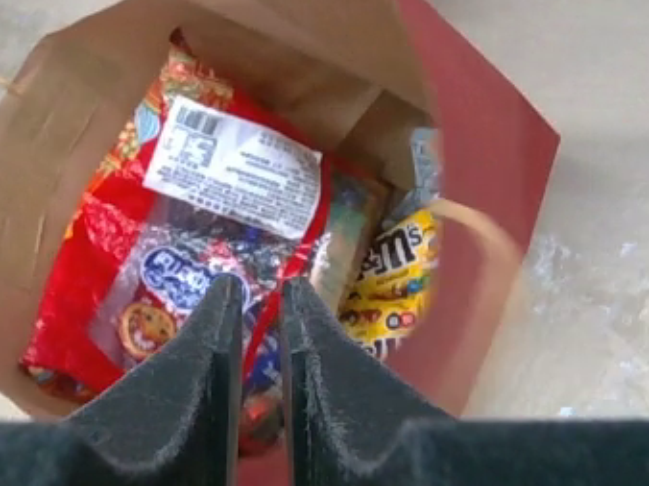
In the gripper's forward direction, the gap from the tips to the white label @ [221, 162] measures 21 centimetres.
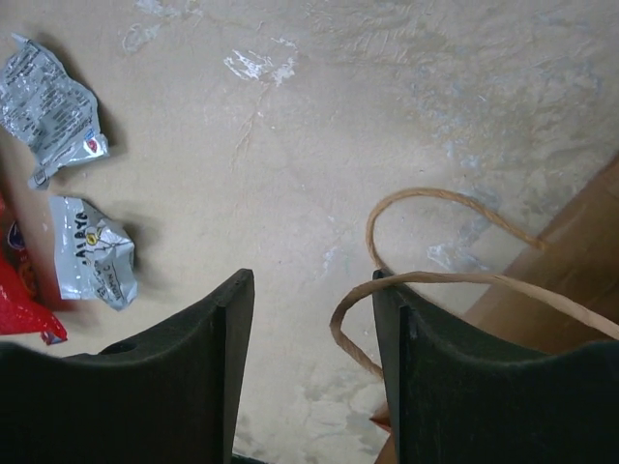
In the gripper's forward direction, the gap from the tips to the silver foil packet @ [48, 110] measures 16 centimetres.
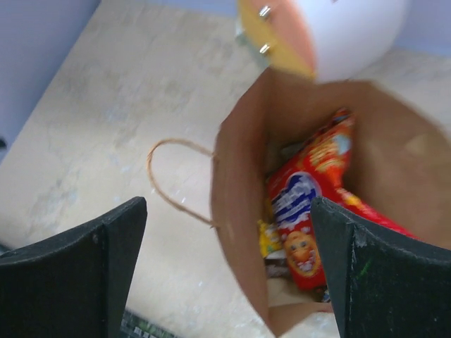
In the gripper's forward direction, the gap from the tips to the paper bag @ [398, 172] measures 14 centimetres.
